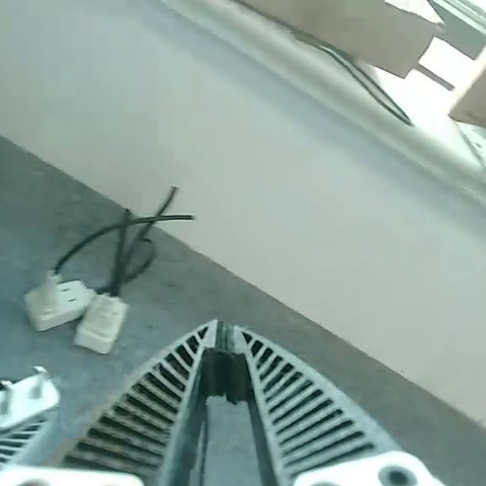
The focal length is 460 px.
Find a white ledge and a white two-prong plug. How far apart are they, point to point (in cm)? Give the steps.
White ledge: at (433, 144), depth ≈ 37.4 cm
White two-prong plug: at (33, 395), depth ≈ 18.6 cm
Gap across the image ≈ 27.0 cm
Depth gap = 37.4 − 18.6 = 18.8 cm
Straight-line distance = √(gap across the image² + depth gap²) = √(27.0² + 18.8²) = 32.9 cm
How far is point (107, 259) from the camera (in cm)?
46.9
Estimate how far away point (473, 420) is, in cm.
53.1
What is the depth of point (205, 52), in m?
0.410
